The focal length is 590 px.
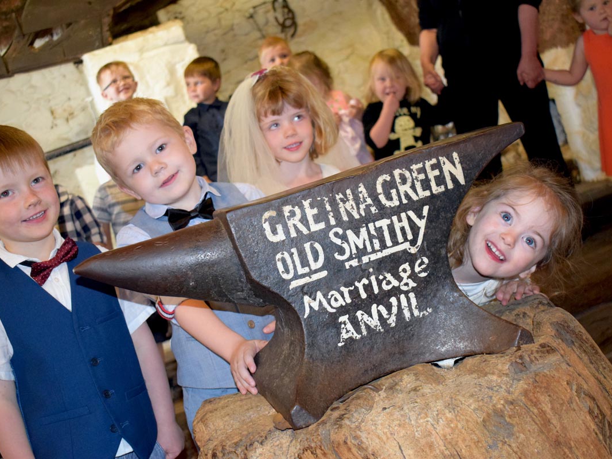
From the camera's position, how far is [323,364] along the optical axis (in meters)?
1.32

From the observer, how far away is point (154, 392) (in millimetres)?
1783

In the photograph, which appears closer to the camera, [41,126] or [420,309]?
[420,309]

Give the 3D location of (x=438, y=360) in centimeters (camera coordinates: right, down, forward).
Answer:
(31, 31, 140)

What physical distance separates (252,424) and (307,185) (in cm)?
58

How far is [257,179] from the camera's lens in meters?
2.23

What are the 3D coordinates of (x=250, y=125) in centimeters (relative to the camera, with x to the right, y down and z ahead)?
(-20, -38, 217)

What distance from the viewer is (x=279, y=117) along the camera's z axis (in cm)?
212

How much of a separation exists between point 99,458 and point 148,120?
3.06 ft

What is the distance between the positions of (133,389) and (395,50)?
3078 millimetres

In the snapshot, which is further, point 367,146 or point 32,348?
point 367,146

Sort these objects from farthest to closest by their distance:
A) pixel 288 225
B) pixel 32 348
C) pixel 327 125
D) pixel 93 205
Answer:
pixel 93 205 > pixel 327 125 > pixel 32 348 > pixel 288 225

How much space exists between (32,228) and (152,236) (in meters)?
0.33

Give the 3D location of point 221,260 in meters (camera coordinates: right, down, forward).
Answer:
(-0.18, 0.07, 1.27)

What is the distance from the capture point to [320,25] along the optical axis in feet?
14.3

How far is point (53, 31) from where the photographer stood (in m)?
3.81

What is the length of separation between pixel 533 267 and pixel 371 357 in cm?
63

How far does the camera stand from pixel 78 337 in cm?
163

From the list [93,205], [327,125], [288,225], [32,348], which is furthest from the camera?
[93,205]

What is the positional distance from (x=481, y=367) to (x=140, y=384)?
3.23ft

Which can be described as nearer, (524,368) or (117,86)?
(524,368)

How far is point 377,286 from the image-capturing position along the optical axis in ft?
4.41

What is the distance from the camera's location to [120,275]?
1240mm
